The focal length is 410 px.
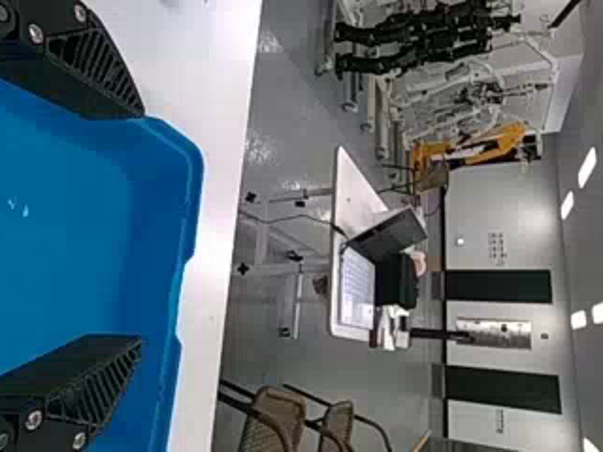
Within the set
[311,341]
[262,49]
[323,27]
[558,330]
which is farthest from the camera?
[558,330]

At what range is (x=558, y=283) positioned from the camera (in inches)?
317.70

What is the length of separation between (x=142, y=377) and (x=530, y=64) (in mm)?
6724

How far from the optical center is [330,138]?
3302mm

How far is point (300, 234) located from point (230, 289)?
904 millimetres

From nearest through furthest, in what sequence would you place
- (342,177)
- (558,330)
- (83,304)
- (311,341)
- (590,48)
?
(83,304)
(342,177)
(311,341)
(590,48)
(558,330)

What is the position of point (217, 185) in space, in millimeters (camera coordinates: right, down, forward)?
(-122, -59, 592)

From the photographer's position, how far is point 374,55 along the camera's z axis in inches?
159.77

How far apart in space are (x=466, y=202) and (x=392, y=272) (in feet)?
26.173

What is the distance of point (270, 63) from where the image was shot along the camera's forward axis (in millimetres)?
2385

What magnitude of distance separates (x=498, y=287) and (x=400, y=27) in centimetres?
699.6

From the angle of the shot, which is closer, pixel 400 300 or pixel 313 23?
pixel 400 300

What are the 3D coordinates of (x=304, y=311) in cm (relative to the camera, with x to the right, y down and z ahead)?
(1.5, 56.2, 268.7)

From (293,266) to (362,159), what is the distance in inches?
116.71

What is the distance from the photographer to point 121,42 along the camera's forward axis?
1.427 feet

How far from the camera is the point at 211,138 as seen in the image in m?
0.583

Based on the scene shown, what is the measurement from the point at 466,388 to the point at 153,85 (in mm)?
9810

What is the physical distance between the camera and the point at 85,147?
389mm

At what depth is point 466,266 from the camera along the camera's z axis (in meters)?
8.738

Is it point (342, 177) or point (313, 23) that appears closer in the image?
point (342, 177)

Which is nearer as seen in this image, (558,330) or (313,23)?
(313,23)

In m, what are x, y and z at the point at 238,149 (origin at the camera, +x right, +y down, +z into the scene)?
(-0.101, -0.121, 0.646)

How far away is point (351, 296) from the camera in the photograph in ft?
4.264
